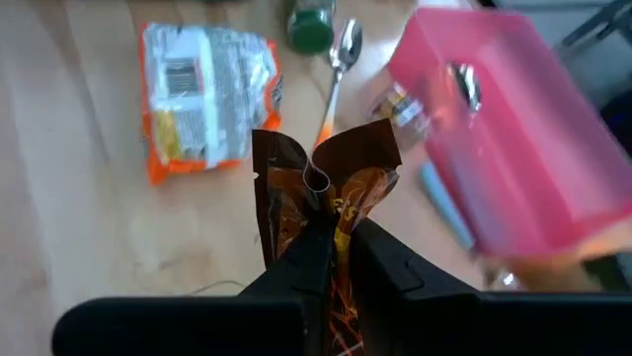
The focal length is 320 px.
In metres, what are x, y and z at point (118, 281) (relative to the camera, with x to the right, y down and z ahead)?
(-0.122, 0.066, 0.198)

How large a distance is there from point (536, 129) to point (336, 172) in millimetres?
405

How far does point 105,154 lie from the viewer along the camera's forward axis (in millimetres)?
225

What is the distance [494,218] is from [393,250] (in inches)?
9.42

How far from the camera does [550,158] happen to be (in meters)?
0.390

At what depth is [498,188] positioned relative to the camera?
267 millimetres

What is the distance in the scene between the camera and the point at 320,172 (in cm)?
10.4

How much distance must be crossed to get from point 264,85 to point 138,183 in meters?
0.115

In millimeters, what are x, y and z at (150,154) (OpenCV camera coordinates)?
(-109, -14, 213)

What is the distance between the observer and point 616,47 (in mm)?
2753

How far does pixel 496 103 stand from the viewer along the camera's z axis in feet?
1.336

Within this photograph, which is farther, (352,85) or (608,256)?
(352,85)

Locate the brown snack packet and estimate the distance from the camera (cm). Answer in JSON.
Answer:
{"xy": [331, 198], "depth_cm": 10.1}

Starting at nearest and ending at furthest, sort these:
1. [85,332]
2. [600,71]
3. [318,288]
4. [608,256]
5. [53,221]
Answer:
1. [85,332]
2. [318,288]
3. [53,221]
4. [608,256]
5. [600,71]

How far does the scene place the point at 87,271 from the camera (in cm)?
19.5

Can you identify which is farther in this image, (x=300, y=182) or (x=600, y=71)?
(x=600, y=71)

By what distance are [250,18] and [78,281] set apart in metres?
0.270

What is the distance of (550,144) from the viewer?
1.281 ft
